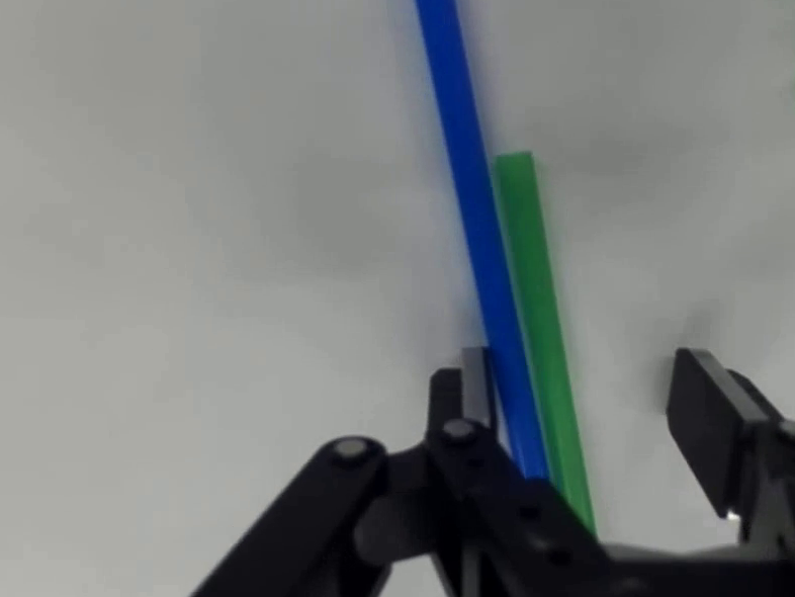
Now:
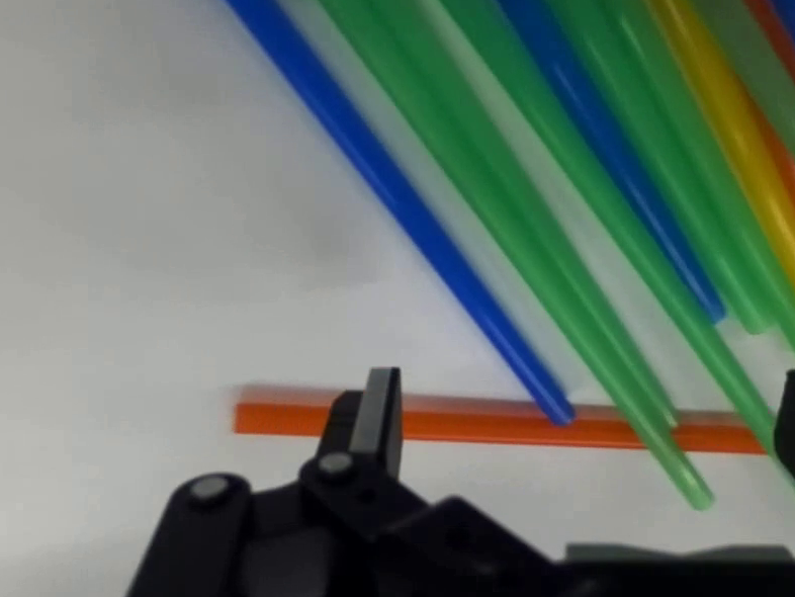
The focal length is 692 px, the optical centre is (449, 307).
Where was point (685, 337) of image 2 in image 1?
out of view
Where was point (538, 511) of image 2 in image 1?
out of view
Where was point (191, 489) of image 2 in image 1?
on the gripper
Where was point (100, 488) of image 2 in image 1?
out of view
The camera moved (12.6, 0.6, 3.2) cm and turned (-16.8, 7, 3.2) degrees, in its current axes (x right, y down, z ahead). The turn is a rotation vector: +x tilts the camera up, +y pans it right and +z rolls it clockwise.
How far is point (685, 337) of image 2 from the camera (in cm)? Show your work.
Same point in image 1: out of view, so can't triangulate
Depth by eye ~ 19.2 cm
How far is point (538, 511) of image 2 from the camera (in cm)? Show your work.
Same point in image 1: out of view, so can't triangulate
Depth by eye ~ 22.4 cm
